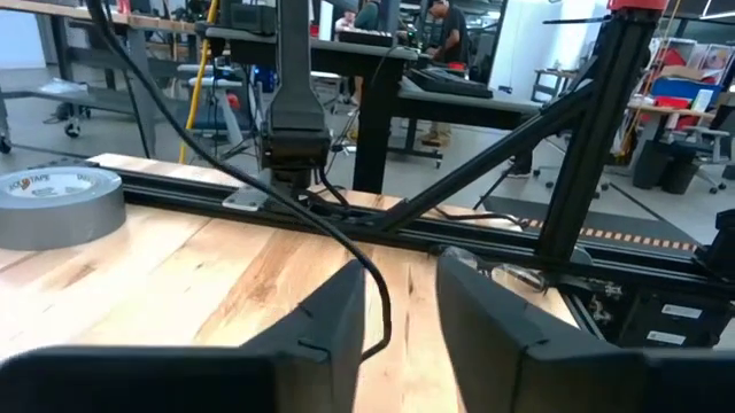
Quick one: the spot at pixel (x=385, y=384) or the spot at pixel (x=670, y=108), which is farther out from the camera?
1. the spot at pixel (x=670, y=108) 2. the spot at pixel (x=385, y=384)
1
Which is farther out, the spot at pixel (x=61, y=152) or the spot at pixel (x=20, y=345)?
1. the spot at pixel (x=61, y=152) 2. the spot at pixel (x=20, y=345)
1
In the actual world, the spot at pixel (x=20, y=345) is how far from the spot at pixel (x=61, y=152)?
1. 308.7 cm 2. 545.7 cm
1
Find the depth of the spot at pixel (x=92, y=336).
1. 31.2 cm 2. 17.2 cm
1
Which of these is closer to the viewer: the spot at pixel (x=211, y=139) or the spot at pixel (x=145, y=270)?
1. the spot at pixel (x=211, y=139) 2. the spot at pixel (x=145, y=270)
2
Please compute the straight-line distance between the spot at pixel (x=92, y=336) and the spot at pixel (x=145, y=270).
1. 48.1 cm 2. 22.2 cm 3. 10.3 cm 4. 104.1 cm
3
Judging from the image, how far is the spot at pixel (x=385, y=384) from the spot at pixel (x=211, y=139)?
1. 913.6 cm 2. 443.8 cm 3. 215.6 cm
3
